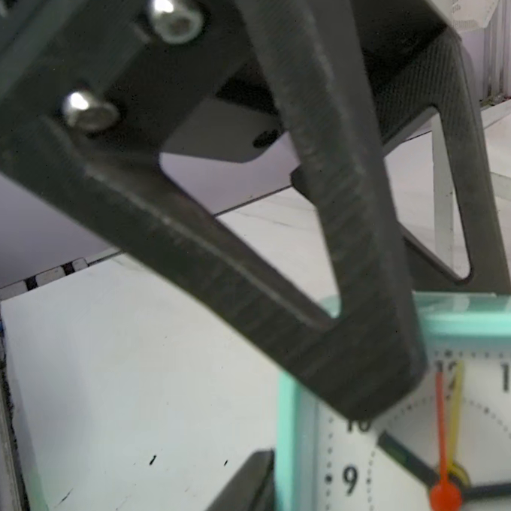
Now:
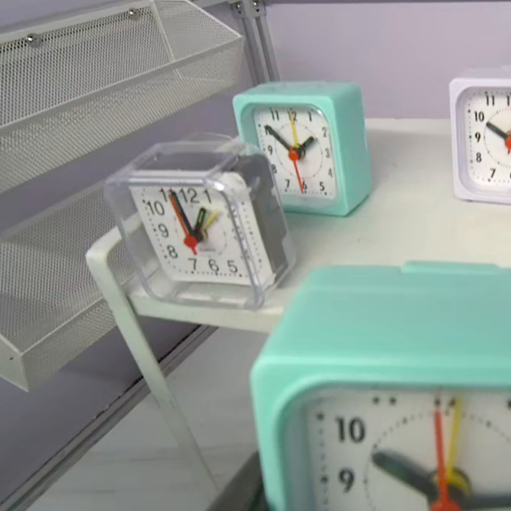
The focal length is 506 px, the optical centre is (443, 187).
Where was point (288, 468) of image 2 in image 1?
moved
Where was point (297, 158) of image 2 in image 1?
out of view
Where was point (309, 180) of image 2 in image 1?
out of view
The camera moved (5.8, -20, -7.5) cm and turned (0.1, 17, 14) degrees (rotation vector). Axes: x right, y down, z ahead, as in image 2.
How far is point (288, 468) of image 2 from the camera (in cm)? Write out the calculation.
Same point in image 1: it moved, so can't triangulate
Depth by eye ≈ 7.4 cm
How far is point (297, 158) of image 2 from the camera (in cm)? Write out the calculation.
Same point in image 1: out of view, so can't triangulate
Depth by eye ≈ 26.2 cm
